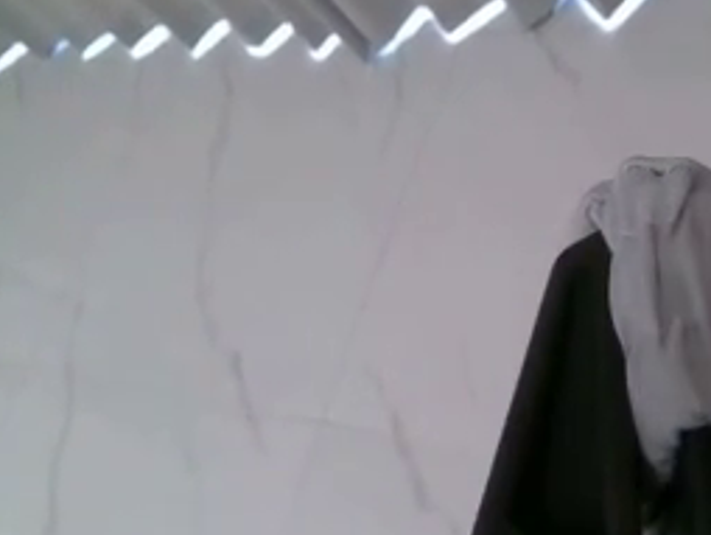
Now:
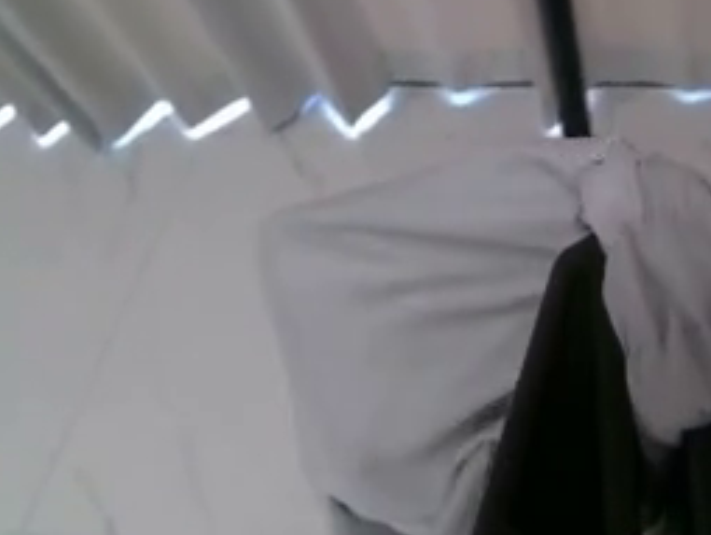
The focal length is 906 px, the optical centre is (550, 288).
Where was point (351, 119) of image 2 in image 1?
[606, 11]
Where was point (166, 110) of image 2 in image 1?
[426, 16]
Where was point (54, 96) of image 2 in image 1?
[327, 11]
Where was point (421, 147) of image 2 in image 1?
[681, 34]
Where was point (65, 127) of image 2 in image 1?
[337, 39]
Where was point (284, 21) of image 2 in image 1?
out of view
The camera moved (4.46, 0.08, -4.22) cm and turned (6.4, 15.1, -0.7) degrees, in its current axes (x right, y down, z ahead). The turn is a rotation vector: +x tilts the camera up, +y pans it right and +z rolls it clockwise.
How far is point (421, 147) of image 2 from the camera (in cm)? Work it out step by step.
Same point in image 1: (681, 34)
Lens distortion: small
Corrected for the turn = (681, 34) rotated by (-6.4, -15.1, 0.7) degrees = (443, 142)
Parallax in x = 443 - 421 = 22 px
Pixels from centre = 443 - 550 = -107 px
Depth = (focal length * move right - pixels from centre * move ahead) / parallax = (906 * 4.46 - (-107) * (-4.22)) / 22 = (4040.76 - 451.54) / 22 = 3589.22 / 22 = 163.1 cm
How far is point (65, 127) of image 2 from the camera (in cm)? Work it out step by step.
Same point in image 1: (337, 39)
Lens distortion: small
Corrected for the turn = (337, 39) rotated by (-6.4, -15.1, 0.7) degrees = (74, 121)
Parallax in x = 74 - 65 = 9 px, too small to triangulate
Depth by eye ~ 180.5 cm
